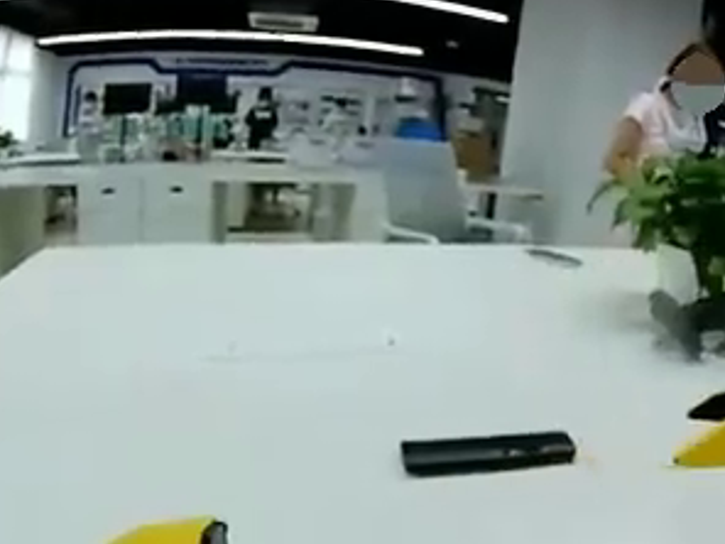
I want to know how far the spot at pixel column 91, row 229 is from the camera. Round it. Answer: Roughly 93 in.
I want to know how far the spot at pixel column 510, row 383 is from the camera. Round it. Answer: Roughly 21 in.
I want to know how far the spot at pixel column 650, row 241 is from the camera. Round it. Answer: Roughly 30 in.
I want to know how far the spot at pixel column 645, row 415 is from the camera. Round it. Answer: Roughly 18 in.
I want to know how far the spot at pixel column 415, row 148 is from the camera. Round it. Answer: Roughly 83 in.
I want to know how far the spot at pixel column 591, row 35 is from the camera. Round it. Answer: Roughly 101 in.
